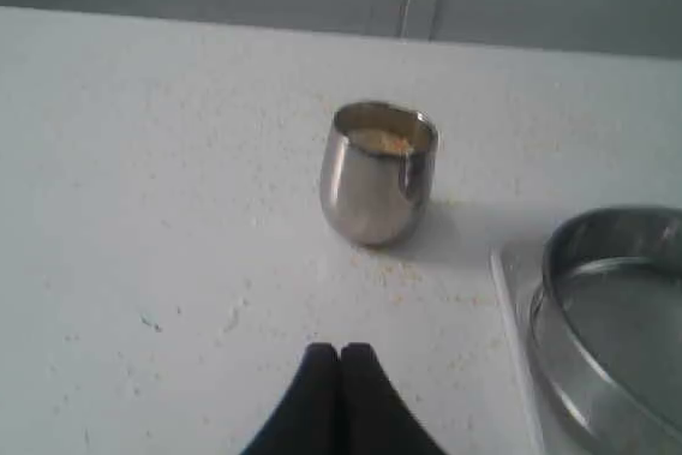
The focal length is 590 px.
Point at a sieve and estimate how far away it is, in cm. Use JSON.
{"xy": [632, 327], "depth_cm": 34.6}
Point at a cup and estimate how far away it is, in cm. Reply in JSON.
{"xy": [378, 174], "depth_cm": 35.2}
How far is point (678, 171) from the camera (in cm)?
51.5
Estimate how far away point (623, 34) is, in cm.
116.9
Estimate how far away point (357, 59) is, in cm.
63.8
